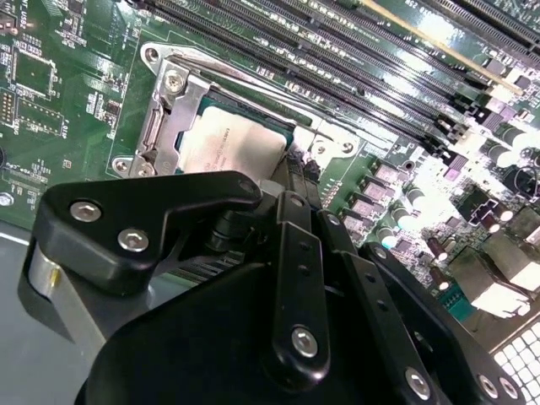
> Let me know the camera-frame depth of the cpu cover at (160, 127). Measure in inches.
roughly 5.8 in
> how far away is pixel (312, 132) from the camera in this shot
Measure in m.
roughly 0.148 m
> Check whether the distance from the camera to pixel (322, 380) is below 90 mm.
yes
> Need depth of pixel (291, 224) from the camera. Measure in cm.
roughly 9.9 cm
